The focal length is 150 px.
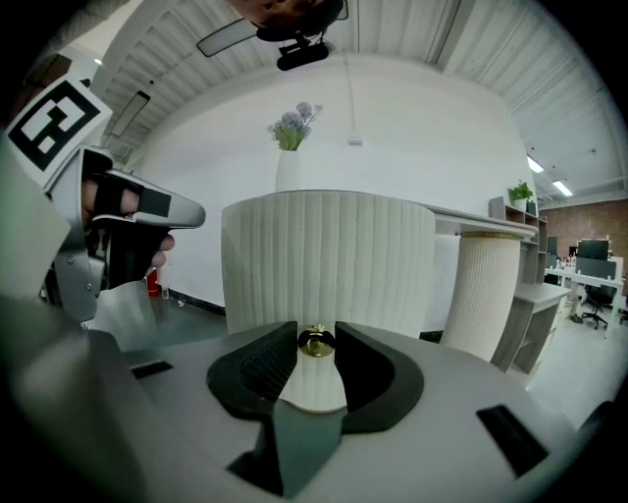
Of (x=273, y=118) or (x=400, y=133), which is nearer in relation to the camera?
(x=400, y=133)

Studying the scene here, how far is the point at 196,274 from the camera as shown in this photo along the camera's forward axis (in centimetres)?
108.5

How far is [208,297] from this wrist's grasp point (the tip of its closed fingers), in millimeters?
1352

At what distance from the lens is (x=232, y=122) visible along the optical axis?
3.247 feet

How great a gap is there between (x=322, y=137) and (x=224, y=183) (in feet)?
2.661

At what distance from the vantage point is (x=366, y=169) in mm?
827

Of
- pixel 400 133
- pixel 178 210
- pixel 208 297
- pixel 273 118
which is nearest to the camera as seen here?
pixel 178 210

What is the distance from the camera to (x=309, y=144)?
881mm

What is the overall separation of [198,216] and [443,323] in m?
1.345

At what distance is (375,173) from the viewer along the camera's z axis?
81.9 centimetres

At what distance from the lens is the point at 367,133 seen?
811 millimetres

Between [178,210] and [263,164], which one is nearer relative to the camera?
[178,210]

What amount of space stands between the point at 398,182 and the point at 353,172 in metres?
0.287

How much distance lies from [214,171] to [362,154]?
116.2 cm

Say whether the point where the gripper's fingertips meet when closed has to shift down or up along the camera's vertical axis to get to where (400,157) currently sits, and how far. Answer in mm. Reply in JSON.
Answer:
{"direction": "up", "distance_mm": 641}

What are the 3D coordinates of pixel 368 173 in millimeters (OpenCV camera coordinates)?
(337, -469, 826)

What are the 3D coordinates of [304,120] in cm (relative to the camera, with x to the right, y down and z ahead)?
(-2.7, -38.0, 35.6)

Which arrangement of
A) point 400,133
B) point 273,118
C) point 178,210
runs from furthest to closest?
1. point 273,118
2. point 400,133
3. point 178,210

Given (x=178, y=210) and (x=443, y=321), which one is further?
(x=443, y=321)

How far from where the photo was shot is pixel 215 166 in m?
1.022

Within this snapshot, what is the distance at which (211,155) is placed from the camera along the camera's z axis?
1030mm

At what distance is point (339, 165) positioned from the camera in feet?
2.805

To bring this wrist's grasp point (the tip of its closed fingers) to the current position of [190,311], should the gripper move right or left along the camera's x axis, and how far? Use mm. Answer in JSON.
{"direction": "left", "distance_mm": 1090}

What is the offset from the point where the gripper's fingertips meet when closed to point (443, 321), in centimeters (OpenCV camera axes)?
(91.8, 45.7, 68.0)

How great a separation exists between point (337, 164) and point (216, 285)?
4.111 ft

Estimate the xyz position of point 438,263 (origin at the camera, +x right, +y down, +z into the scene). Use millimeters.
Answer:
(796, 92, 785)

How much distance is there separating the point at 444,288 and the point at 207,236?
1787mm
